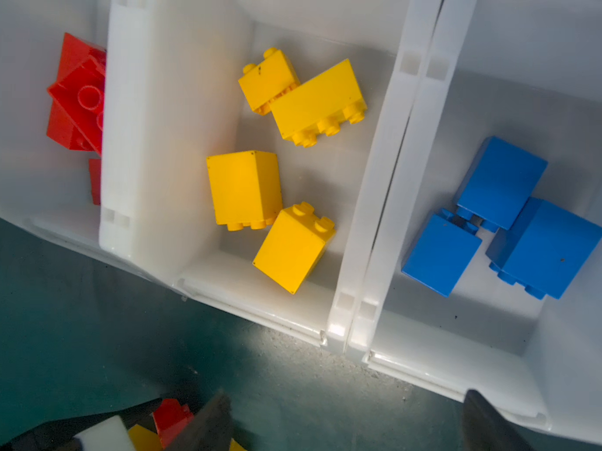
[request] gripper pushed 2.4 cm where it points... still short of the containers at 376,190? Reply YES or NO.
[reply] YES
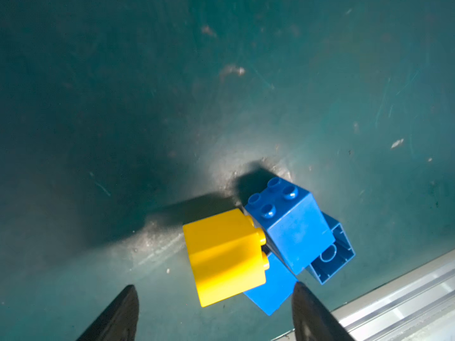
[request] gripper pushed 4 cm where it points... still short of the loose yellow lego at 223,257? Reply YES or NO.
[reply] NO
